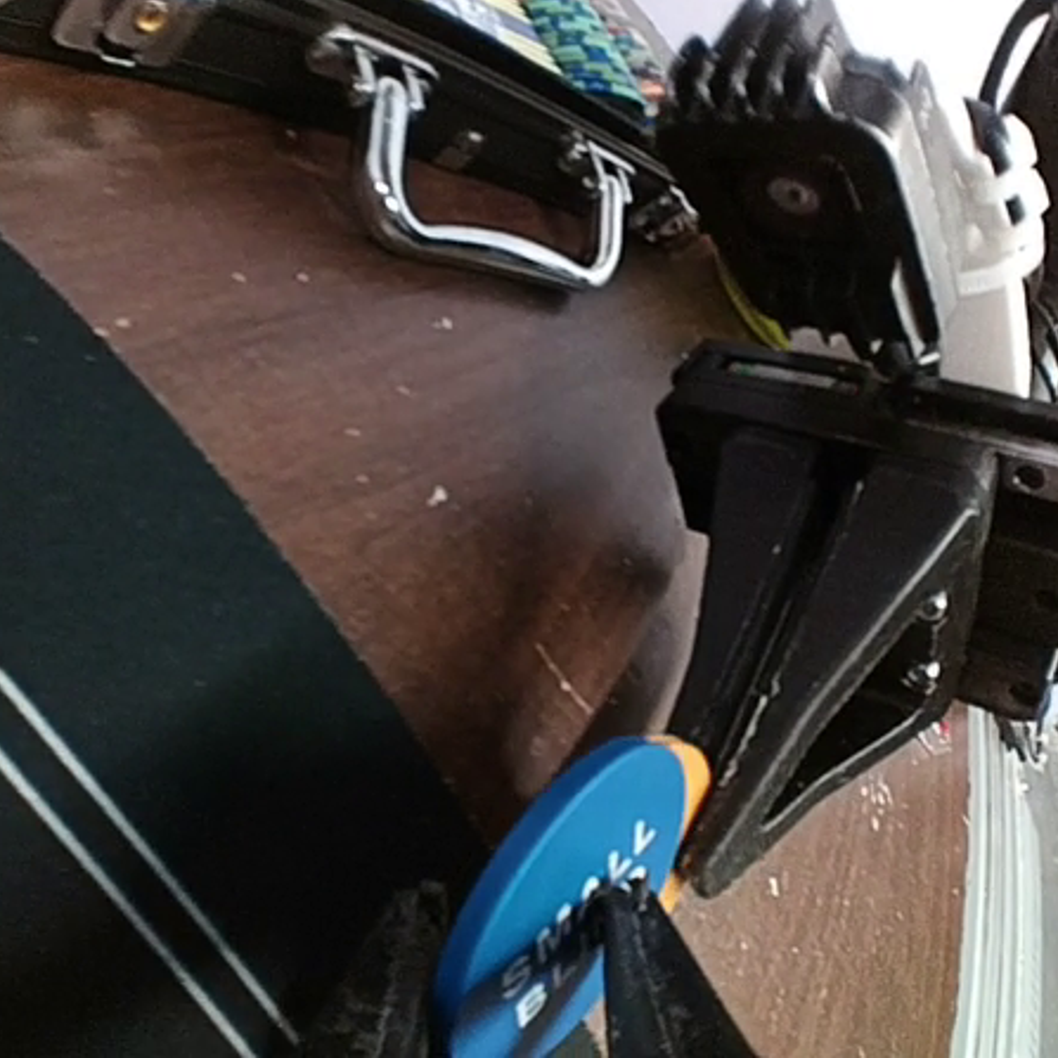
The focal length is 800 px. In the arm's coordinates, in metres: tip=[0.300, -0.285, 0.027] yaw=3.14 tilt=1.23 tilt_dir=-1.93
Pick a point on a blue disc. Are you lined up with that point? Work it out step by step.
Blue disc: pixel (519, 973)
Going straight down, the gripper lands at: (524, 920)
Offset right in the picture ≈ -0.010 m
Offset up in the picture ≈ -0.008 m
Picture right, in the arm's axes = (cos(yaw), sin(yaw)) = (cos(3.14), sin(3.14)) = (-1.000, 0.002)
Picture up, in the arm's axes = (-sin(yaw), cos(yaw)) = (-0.002, -1.000)
Move = offset right × picture right + offset up × picture up = -0.010 × (-1.000, 0.002) + (-0.008) × (-0.002, -1.000) = (0.010, 0.008) m
Target = tip + move = (0.300, -0.285) + (0.010, 0.008) = (0.310, -0.277) m
Length of the move = √(0.010² + 0.008²) = 0.013 m
Lined up (within 0.02 m)? 0.013 < 0.02, so yes
